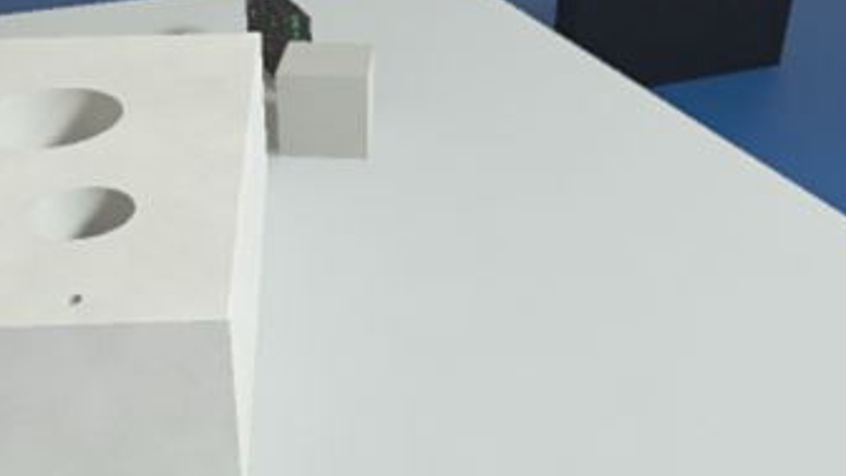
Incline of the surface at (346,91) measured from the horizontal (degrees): 90
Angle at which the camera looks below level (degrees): 32
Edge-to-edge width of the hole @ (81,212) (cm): 2.9
